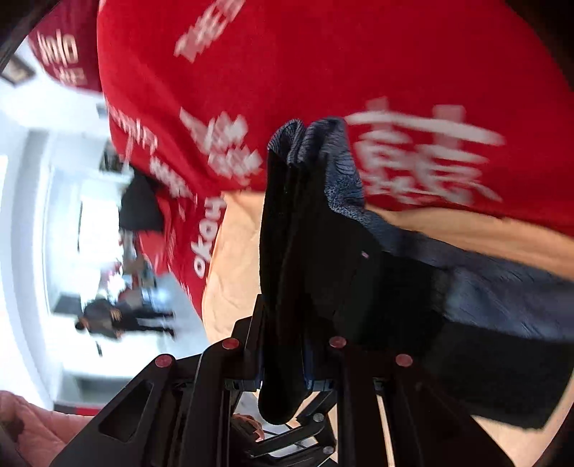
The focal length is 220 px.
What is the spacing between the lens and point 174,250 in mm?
1050

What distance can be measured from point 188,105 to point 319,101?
0.233 m

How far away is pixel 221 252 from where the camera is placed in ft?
2.029

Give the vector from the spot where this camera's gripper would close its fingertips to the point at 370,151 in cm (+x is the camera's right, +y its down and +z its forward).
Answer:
(9.0, -13.3, 7.8)

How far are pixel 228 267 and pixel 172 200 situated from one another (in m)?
0.795

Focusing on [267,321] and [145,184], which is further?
[145,184]

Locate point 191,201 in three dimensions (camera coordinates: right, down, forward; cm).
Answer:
(-41.9, -18.8, 92.7)

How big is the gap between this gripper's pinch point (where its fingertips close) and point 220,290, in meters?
0.509

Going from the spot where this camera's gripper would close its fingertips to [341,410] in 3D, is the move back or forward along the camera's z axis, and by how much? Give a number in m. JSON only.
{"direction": "back", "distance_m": 0.080}

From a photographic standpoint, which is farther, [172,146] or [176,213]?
[176,213]

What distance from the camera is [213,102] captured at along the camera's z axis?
0.269 meters

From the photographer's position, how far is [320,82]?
0.561 ft

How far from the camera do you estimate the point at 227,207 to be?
623mm

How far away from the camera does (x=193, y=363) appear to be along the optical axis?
6.9 cm

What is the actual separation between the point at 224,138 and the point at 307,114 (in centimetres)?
18.0

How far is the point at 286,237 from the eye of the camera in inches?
4.16

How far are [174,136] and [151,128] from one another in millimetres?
99

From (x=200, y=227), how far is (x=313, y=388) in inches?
31.27

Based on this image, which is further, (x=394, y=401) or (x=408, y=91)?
(x=408, y=91)

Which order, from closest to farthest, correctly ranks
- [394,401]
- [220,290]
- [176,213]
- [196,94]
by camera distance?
[394,401]
[196,94]
[220,290]
[176,213]

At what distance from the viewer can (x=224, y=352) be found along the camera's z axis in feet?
0.236

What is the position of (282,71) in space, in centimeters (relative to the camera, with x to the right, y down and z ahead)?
(-0.2, -17.6, 17.8)

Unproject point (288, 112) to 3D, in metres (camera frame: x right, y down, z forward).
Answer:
(0.004, -0.154, 0.230)

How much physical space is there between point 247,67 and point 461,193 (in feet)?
0.874

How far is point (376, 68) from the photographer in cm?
12.5

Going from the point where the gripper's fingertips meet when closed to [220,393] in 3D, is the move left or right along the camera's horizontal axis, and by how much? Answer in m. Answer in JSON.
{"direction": "left", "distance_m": 0.020}

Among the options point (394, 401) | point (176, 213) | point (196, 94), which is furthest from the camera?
point (176, 213)
